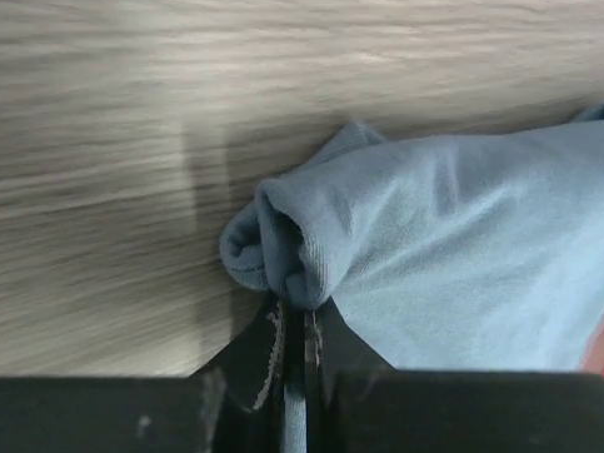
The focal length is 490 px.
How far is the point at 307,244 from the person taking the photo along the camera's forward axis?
119mm

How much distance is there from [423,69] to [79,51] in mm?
99

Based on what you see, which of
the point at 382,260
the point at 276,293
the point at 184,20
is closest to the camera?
the point at 184,20

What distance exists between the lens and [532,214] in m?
0.18

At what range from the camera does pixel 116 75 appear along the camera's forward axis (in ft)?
0.33

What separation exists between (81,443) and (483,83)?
0.17 metres

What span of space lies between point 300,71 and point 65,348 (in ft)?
0.29

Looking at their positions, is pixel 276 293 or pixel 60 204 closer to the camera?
pixel 60 204

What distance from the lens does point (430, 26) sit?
0.14 m

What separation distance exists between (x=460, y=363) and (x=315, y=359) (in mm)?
152

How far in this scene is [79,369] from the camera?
124mm

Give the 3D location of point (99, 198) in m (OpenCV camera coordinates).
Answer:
(-0.044, -0.006, 0.108)

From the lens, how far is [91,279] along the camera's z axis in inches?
4.54

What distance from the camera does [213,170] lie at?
0.12 meters

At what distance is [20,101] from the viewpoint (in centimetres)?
9.2

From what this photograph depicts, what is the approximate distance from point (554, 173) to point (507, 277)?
0.05 meters

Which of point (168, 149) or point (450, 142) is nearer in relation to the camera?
point (168, 149)

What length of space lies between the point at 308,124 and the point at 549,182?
0.10 m

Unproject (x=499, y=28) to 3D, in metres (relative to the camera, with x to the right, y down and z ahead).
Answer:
(0.066, -0.067, 0.163)

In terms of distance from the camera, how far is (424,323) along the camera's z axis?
0.19m

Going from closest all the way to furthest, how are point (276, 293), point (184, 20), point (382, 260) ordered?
point (184, 20) → point (276, 293) → point (382, 260)

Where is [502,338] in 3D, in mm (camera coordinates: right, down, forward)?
(96, 54, 233)
